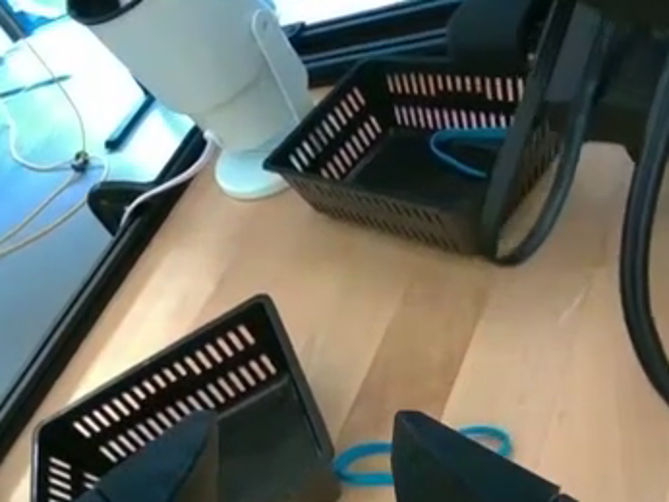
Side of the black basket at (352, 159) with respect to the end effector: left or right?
right
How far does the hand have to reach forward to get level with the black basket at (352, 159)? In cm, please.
36 cm
